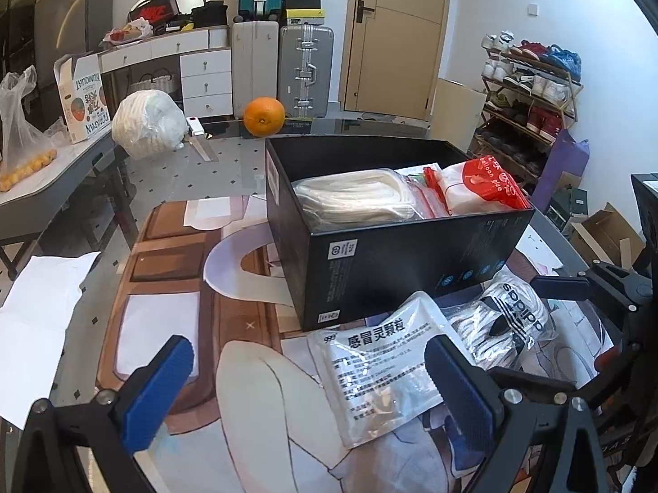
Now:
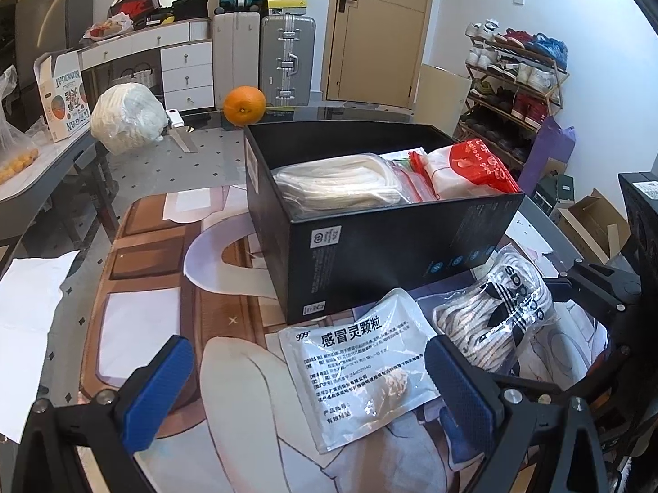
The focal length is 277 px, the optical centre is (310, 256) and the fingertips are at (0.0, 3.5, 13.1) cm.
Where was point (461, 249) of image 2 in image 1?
[471, 264]
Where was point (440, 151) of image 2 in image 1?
[454, 167]
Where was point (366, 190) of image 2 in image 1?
[382, 204]
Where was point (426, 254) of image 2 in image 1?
[438, 268]
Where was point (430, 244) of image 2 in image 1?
[442, 258]
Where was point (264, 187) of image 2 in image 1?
[284, 199]
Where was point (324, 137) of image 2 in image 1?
[342, 152]
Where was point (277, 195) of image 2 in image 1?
[297, 208]
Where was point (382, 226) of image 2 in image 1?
[396, 240]
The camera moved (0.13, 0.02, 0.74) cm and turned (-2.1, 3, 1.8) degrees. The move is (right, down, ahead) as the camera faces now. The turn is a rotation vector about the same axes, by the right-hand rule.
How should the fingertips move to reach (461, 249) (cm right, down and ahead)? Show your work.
Match in image 1: (471, 264)
Lens distortion: too large to triangulate
Depth by eye ~ 16.8 cm
Right of the camera ~ 10.2 cm
Down from the camera ~ -0.5 cm
From the fingertips = (right, down, depth) - fingertips = (10.2, -0.5, 16.8) - (0.0, 3.5, 13.1) = (10.2, -4.0, 3.7) cm
Between the fingers? no
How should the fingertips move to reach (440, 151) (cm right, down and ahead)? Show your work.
Match in image 1: (454, 167)
Lens distortion: too large to triangulate
Depth by eye ~ 17.8 cm
Right of the camera ~ 9.6 cm
Down from the camera ~ -7.8 cm
From the fingertips = (right, down, depth) - fingertips = (9.6, -7.8, 17.8) - (0.0, 3.5, 13.1) = (9.6, -11.3, 4.7) cm
Between the fingers? no
